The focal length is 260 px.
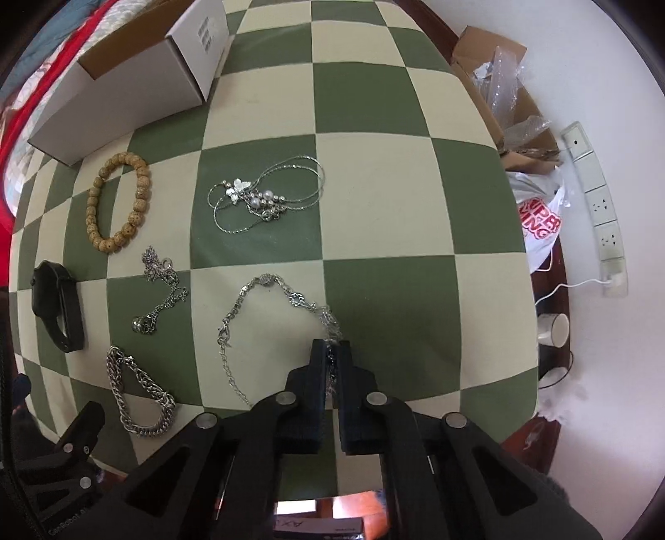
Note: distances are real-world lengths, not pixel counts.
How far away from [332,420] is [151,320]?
11.8 cm

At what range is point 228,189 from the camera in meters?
0.129

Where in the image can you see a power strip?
(598, 207)

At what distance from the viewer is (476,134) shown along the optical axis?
5.45 inches

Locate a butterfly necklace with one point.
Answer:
[266,195]

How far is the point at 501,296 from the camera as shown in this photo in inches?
5.10

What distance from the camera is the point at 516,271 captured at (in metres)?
0.131

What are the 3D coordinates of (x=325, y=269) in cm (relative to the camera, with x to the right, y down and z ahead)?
(-0.3, -0.6, 12.8)

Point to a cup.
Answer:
(553, 328)

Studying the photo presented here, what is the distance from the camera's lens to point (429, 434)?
6.5 cm

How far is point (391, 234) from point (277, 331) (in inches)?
3.01

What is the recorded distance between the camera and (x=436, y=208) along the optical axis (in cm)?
13.2

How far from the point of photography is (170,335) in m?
0.123

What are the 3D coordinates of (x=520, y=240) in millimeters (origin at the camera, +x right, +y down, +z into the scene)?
(125, -28, 133)

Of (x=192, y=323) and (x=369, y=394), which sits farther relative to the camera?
(x=192, y=323)

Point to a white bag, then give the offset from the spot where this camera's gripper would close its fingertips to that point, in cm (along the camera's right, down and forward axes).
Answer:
(538, 216), offset (40.9, -16.7, 24.3)

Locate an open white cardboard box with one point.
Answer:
(124,79)

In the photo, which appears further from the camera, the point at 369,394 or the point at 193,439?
the point at 369,394

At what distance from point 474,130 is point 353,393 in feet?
0.605

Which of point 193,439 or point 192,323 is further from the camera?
point 192,323

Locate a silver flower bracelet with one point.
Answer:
(266,320)

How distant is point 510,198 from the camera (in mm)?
135

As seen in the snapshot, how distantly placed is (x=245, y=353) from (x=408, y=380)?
0.282ft
